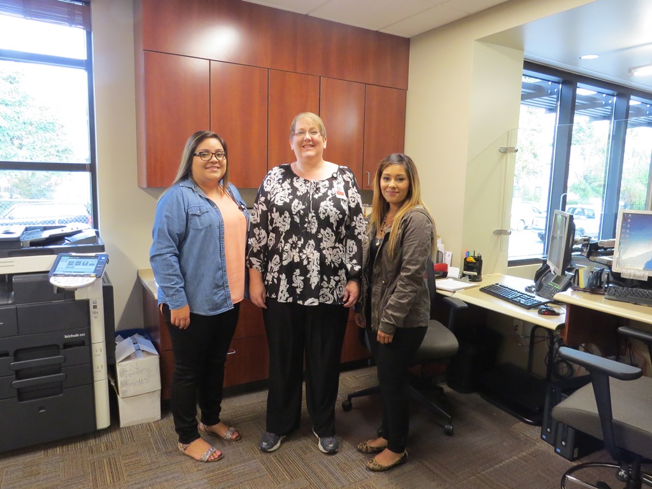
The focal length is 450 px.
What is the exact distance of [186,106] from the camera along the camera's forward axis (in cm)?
262

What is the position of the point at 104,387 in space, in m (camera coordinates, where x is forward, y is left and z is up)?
(2.26, 1.12, -0.72)

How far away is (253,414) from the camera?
2555mm

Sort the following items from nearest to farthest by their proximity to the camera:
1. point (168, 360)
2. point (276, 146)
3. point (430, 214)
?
point (430, 214) < point (168, 360) < point (276, 146)

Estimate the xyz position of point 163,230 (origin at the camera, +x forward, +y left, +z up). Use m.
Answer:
(1.85, 0.67, 0.06)

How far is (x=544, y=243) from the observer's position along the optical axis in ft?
12.5

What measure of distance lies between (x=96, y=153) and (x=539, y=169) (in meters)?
3.27

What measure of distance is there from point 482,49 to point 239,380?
2620 mm

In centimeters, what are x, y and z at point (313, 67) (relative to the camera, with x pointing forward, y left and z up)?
(301, 8, 119)

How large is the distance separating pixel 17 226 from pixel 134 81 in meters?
1.12

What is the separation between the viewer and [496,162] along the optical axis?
3105 mm

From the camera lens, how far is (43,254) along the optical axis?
82.4 inches

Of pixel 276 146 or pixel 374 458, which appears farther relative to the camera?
pixel 276 146

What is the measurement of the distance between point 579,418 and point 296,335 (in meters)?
1.16

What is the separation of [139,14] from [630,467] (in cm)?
318

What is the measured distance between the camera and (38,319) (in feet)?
6.77

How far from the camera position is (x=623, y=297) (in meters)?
2.12

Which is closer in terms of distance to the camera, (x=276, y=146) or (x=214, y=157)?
(x=214, y=157)

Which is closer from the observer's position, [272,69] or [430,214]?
[430,214]

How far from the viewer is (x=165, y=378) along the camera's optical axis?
8.20 ft

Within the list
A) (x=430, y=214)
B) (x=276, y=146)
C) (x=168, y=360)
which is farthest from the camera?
(x=276, y=146)

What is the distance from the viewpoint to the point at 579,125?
11.7 feet

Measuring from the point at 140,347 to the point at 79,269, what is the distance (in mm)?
626
